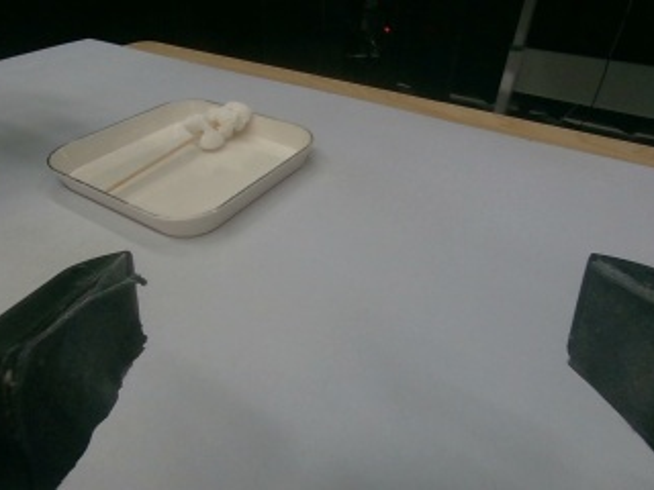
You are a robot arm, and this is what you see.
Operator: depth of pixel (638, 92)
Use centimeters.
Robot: 147.1 cm
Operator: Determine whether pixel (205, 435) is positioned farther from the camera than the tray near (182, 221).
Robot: No
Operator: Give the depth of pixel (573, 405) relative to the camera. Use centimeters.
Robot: 18.2 cm
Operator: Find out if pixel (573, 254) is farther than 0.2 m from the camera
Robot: Yes
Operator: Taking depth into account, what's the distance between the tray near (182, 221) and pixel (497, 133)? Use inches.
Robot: 11.1 in
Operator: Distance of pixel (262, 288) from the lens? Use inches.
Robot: 9.1 in
